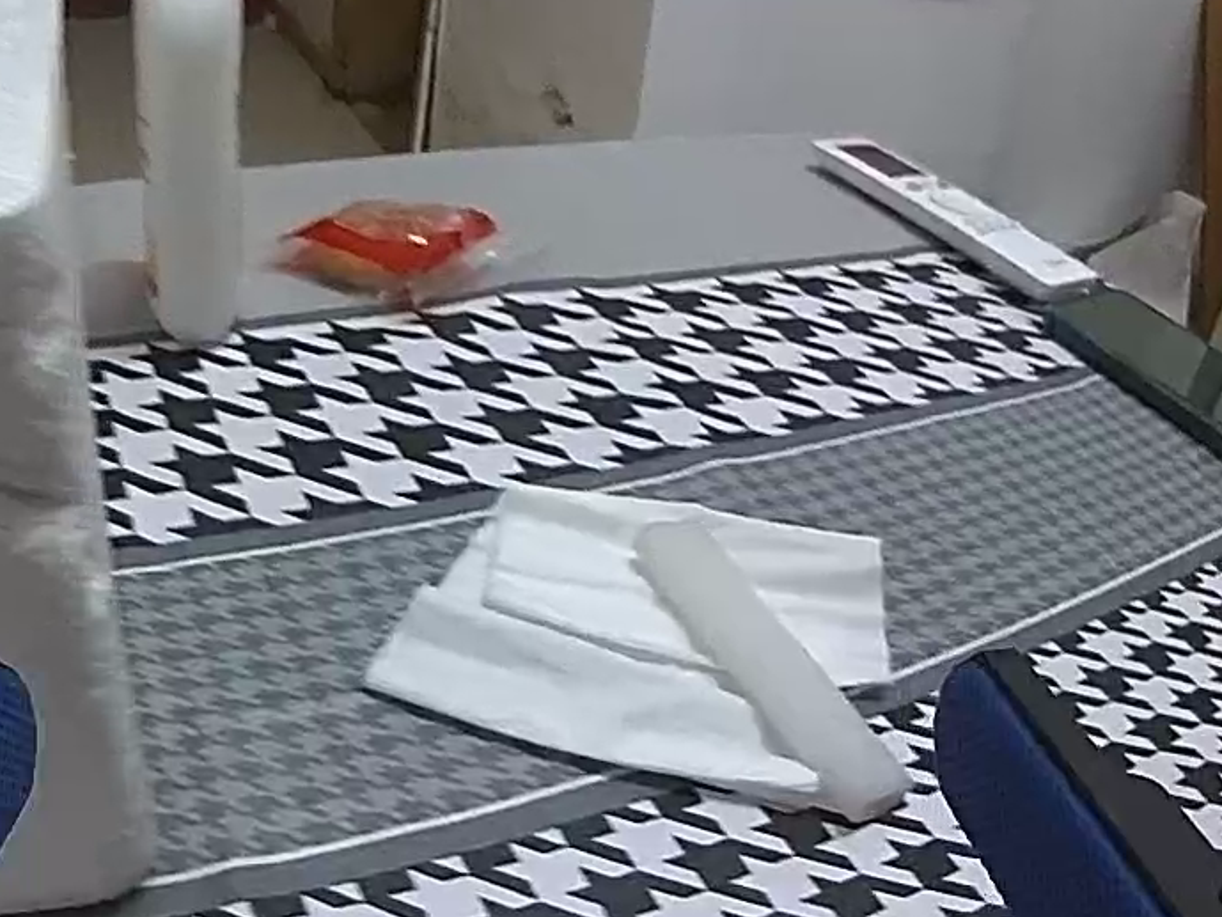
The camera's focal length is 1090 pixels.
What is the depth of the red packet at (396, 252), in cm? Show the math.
Real size ≈ 8.7 cm
Opposite edges: (279, 247), (479, 257)
Size in pixels = √((479 − 279)² + (257 − 247)²) = 200 px
Distance = focal length × real size ÷ size in pixels = 1090 × 8.7 ÷ 200 = 47.4 cm
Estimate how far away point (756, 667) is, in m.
0.276
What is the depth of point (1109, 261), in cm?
181.7
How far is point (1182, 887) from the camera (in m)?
0.064
